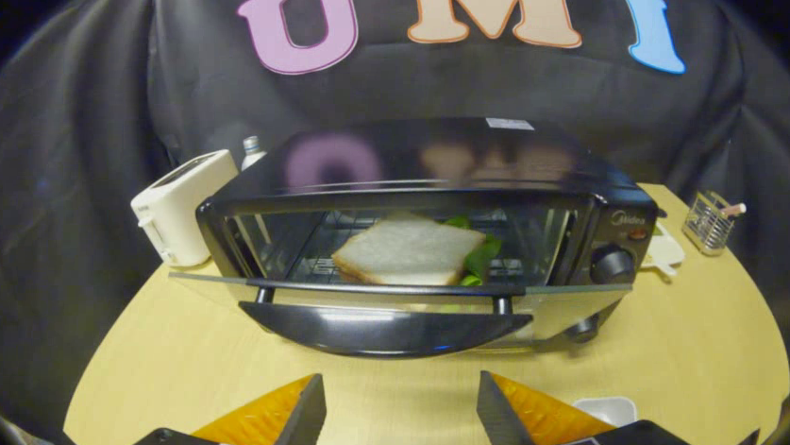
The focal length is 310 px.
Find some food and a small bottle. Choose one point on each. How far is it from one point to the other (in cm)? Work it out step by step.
Food: at (407, 250), depth ≈ 26.2 cm
Small bottle: at (251, 149), depth ≈ 43.5 cm
Difference in the image plane ≈ 32.2 cm
Depth difference = 43.5 − 26.2 = 17.3 cm
Distance = √(difference in the image plane² + depth difference²) = √(32.2² + 17.3²) = 36.6 cm
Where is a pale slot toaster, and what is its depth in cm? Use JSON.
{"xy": [180, 205], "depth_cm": 41.1}
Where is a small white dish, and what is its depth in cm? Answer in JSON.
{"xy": [611, 409], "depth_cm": 18.6}
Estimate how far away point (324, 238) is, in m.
0.39
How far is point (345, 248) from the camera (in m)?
0.27
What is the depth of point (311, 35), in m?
0.46
